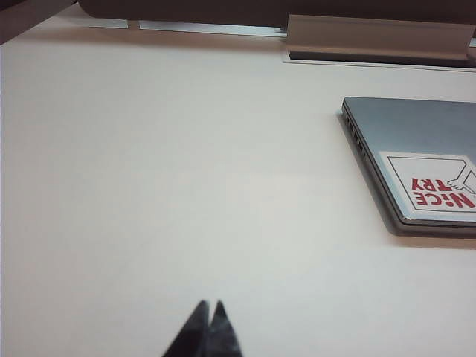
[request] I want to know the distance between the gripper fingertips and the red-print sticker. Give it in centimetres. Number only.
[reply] 29.6
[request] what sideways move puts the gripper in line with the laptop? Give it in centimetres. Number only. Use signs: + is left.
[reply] -19.2
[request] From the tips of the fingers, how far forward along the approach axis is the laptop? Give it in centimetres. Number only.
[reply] 27.8
